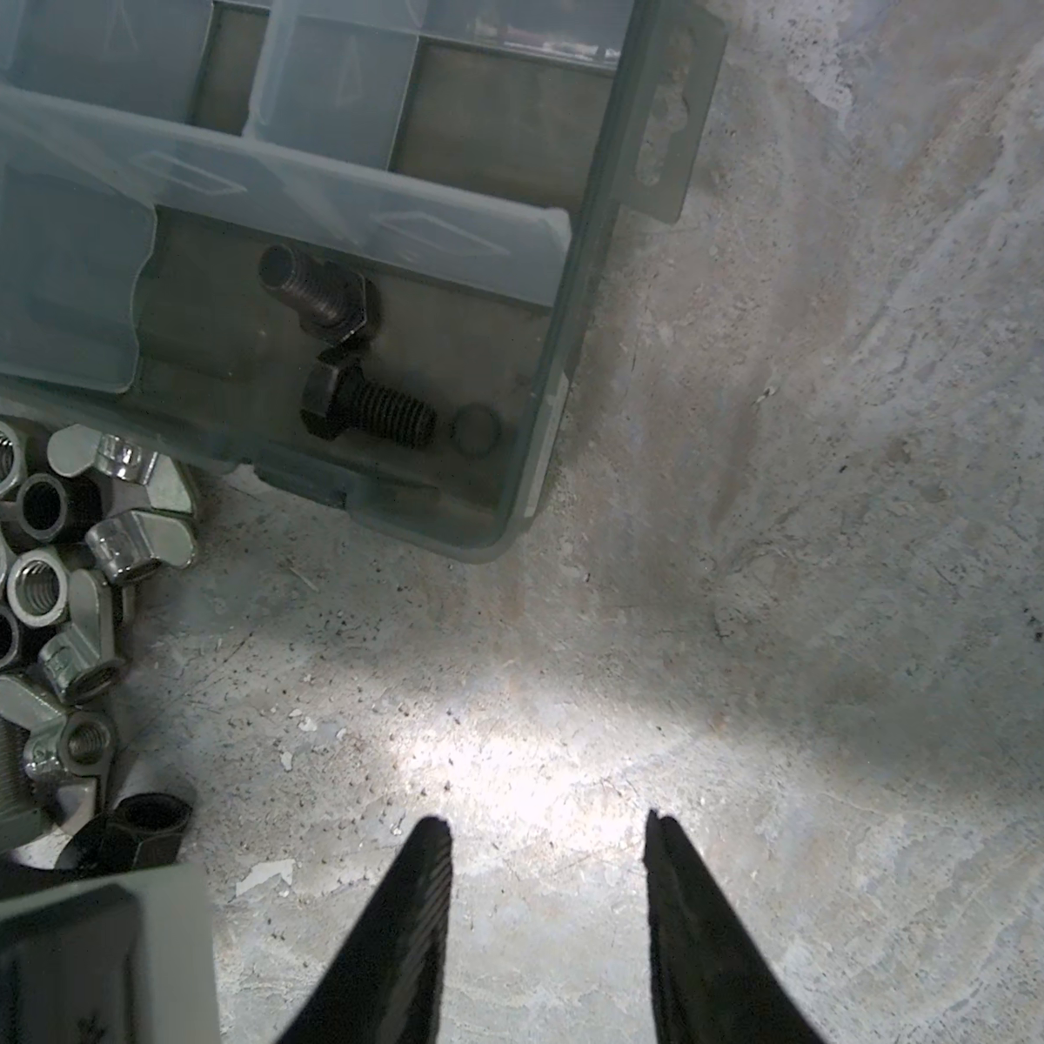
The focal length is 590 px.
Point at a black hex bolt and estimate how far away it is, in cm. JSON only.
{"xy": [342, 400], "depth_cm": 16.0}
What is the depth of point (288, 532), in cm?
18.6
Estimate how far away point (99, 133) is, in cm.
14.1
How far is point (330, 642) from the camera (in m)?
0.18
